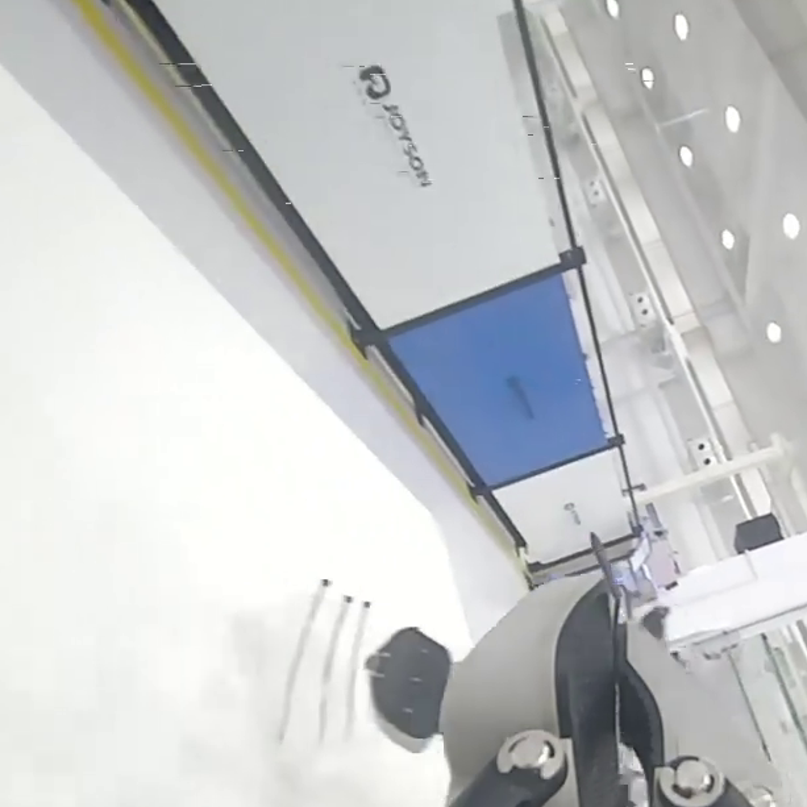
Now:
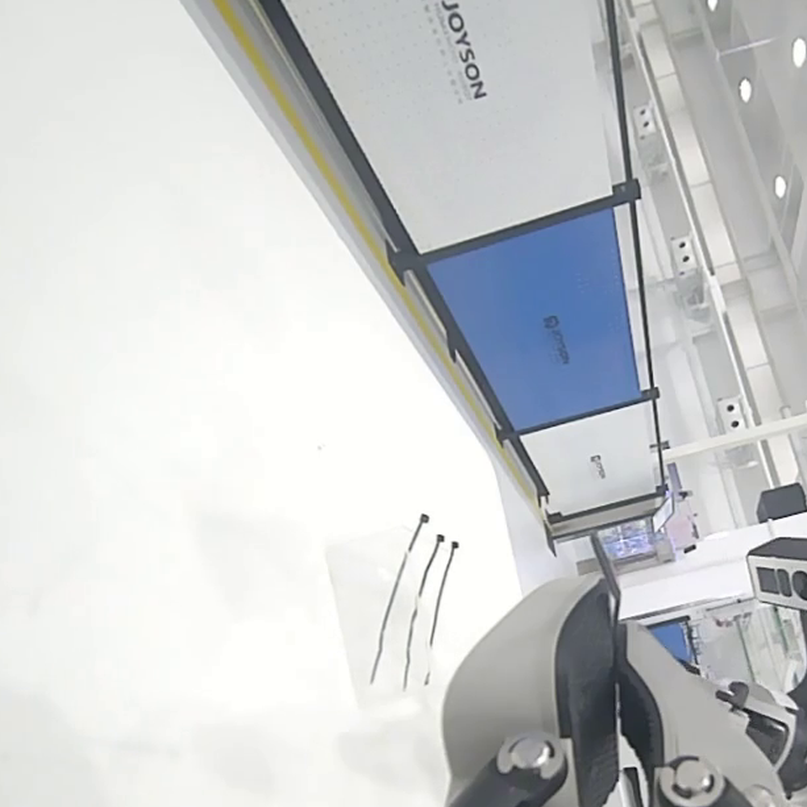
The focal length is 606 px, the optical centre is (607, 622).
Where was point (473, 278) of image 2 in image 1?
[435, 348]
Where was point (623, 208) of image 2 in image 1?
[571, 273]
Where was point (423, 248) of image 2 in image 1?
[383, 324]
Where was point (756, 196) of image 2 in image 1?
[706, 250]
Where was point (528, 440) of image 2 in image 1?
[501, 494]
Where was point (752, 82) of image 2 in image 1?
[691, 148]
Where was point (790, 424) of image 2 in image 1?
[758, 458]
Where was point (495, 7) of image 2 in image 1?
[431, 104]
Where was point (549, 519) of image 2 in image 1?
[529, 568]
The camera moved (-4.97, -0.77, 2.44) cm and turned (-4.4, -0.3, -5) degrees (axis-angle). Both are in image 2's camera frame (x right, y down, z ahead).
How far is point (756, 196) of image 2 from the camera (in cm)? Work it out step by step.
In image 1: (706, 250)
Lens distortion: small
Without the rotation = (706, 250) rotated by (4.4, 0.3, 5) degrees = (750, 193)
Disparity in x = 750 - 756 = -6 px, too small to triangulate
Depth: about 500.3 cm
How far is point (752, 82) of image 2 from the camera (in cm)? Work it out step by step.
In image 1: (691, 148)
Lens distortion: too large to triangulate
Depth: about 482.8 cm
